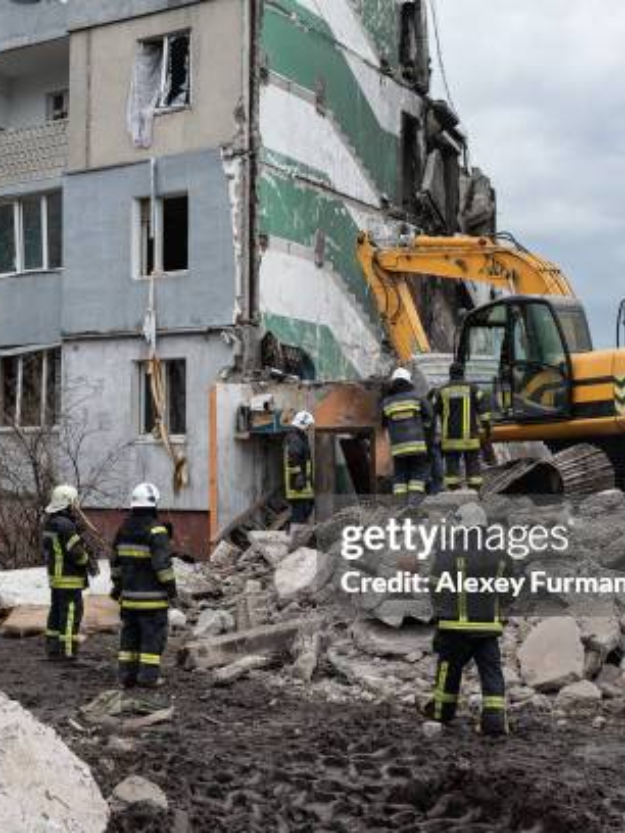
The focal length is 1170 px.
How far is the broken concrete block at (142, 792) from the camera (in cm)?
652.3
